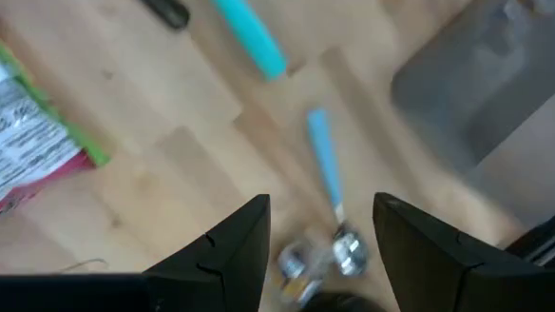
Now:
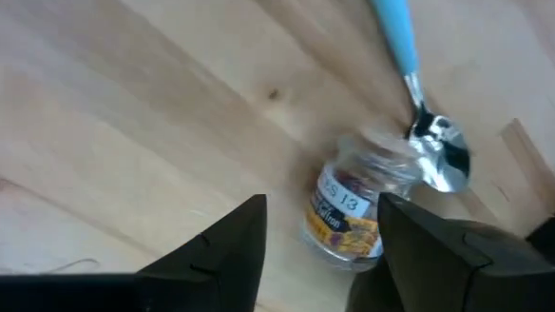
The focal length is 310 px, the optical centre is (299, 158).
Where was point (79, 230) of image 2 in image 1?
[143, 259]
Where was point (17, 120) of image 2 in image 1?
[142, 197]
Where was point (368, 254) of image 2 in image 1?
[299, 298]
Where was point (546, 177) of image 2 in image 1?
hidden
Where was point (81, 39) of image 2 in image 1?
[186, 169]
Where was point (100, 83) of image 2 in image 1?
[187, 188]
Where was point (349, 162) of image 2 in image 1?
[299, 250]
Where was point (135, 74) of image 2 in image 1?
[204, 187]
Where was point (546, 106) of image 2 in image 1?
hidden
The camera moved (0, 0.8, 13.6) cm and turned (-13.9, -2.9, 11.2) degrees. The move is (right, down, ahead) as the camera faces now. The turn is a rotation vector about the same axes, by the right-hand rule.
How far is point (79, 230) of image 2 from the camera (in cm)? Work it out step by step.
In image 1: (143, 259)
Lens distortion: small
Without the rotation = (143, 259) rotated by (13.9, 2.9, -11.2) degrees = (184, 204)
Parallax in x = 184 - 79 = 105 px
Pixels from centre = 184 - 299 = -115 px
Depth = (focal length * move right - pixels from centre * move ahead) / parallax = (310 * 0 - (-115) * 13.6) / 105 = (0 - (-1564)) / 105 = 1564 / 105 = 14.9 cm
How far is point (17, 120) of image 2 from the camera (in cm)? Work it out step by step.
In image 1: (142, 197)
Lens distortion: small
Without the rotation = (142, 197) rotated by (13.9, 2.9, -11.2) degrees = (166, 149)
Parallax in x = 166 - 17 = 149 px
Pixels from centre = 166 - 299 = -133 px
Depth = (focal length * move right - pixels from centre * move ahead) / parallax = (310 * 0 - (-133) * 13.6) / 149 = (0 - (-1808.8)) / 149 = 1808.8 / 149 = 12.1 cm
